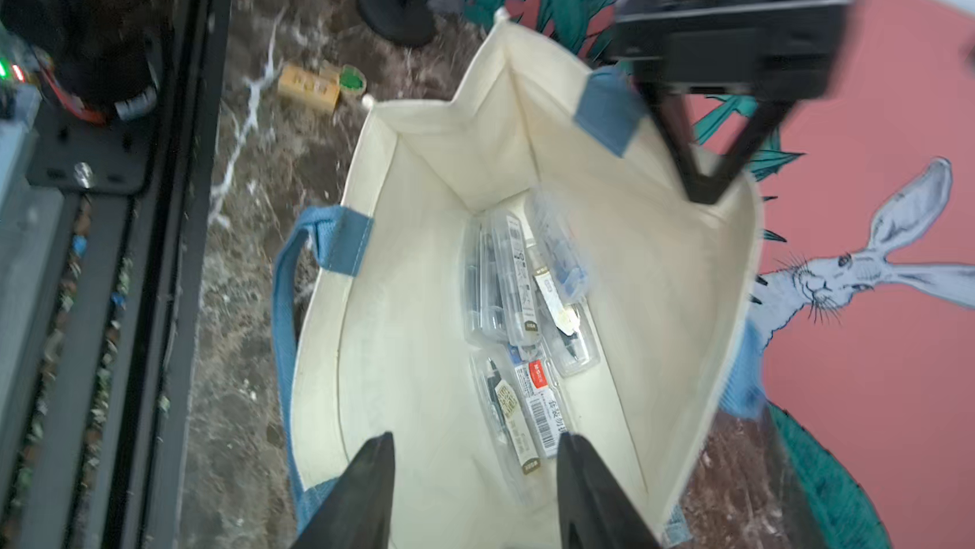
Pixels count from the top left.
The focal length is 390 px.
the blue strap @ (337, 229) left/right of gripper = left
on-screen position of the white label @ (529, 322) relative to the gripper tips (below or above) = above
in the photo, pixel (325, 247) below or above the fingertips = above
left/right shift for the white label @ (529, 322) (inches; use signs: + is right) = 2.1
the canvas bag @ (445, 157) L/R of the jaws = left
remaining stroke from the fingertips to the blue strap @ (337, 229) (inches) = 5.8
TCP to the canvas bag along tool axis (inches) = 9.6
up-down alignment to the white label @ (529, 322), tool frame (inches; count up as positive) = -6.2
